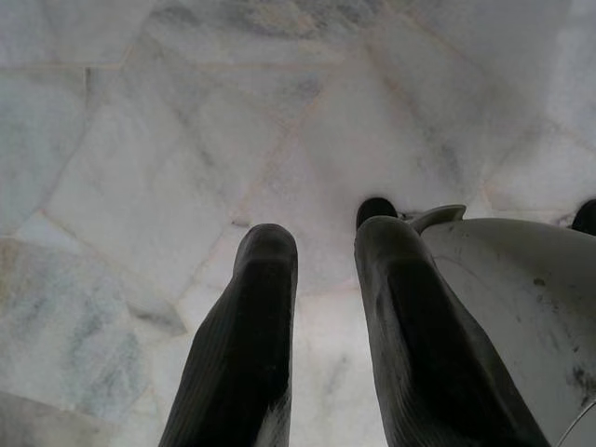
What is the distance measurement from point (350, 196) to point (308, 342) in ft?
0.861

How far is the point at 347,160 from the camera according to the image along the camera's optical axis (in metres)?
0.613

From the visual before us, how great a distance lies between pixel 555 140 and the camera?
58.0 centimetres

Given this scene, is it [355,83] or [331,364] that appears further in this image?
[331,364]

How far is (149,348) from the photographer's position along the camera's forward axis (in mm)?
689

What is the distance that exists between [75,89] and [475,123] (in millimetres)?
674

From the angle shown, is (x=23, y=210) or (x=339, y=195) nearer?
(x=339, y=195)

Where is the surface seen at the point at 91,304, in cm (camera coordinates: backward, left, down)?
(-69.3, 38.5, 15.0)

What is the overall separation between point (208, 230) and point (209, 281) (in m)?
0.091

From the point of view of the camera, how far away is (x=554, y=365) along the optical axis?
0.362 feet

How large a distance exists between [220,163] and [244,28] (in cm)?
22.1

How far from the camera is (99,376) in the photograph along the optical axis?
0.706 meters

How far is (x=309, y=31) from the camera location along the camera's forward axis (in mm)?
598

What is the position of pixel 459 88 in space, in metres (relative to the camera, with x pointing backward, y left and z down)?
(-0.586, -0.248, -0.210)

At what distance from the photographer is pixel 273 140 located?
623 mm

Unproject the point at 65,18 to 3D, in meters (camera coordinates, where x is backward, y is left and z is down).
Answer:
(-0.645, 0.403, -0.351)

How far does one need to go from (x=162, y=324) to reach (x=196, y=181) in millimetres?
267

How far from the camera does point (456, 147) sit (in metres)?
0.595

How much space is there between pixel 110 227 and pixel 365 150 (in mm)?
467

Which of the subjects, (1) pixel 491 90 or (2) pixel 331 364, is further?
(2) pixel 331 364

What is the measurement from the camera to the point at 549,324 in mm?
116
